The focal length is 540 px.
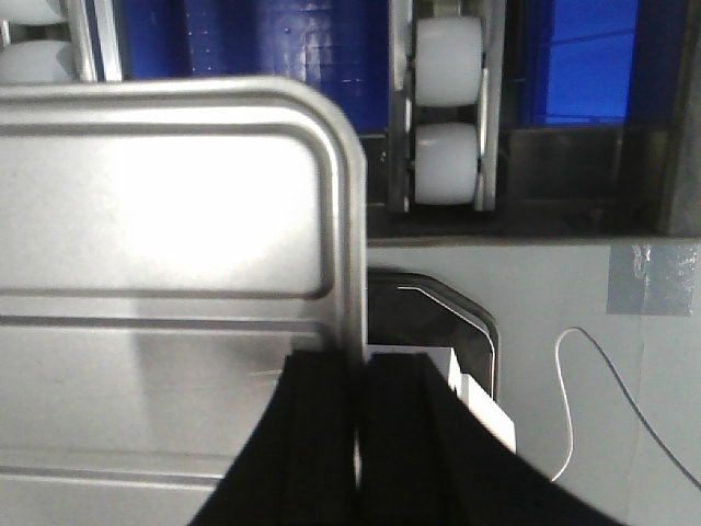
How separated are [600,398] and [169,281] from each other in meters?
0.901

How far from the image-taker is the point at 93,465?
14.8 cm

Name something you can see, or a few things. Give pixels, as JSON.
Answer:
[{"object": "thin white wire", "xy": [567, 416]}]

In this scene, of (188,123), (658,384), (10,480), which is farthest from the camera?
(658,384)

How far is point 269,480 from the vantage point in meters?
0.075

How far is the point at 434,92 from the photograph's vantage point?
215 mm

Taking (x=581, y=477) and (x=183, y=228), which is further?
(x=581, y=477)

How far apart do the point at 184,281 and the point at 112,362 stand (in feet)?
0.103

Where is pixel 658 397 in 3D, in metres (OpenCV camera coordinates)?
(0.515, 0.251, 0.897)

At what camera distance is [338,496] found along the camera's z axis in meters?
0.071

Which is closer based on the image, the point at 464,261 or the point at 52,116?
the point at 52,116

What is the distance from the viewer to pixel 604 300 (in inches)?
35.53

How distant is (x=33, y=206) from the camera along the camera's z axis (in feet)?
0.418

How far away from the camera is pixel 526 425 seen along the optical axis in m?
0.978

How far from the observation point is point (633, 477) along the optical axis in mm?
918

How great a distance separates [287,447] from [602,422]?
938 mm

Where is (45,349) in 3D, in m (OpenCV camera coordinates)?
(-0.077, 0.026, 0.139)
